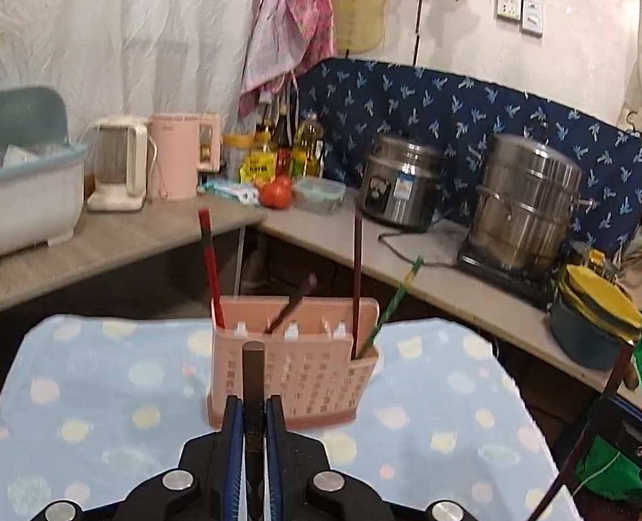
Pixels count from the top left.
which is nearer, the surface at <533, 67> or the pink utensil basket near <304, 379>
The pink utensil basket near <304, 379> is nearer.
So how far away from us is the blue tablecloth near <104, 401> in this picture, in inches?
The depth is 15.4 in.
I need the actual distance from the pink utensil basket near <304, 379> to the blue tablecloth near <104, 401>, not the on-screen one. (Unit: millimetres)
roughly 248 mm
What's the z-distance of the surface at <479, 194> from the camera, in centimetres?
Depth: 93.2 cm.
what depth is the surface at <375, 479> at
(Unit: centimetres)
38.1 cm or so.
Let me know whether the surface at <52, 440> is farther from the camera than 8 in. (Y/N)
Y
